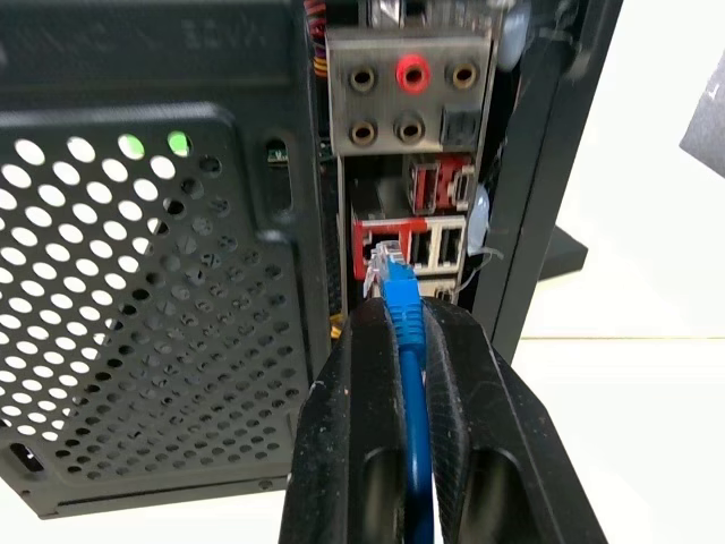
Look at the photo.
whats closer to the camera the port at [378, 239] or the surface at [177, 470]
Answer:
The port at [378, 239].
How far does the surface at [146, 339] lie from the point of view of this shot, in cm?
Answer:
13.4 cm.
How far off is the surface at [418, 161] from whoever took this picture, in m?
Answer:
0.122 m.
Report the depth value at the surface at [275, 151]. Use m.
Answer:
0.108 m.
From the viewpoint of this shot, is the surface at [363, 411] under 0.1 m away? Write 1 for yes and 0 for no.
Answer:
1
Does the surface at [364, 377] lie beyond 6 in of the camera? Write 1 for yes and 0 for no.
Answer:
0
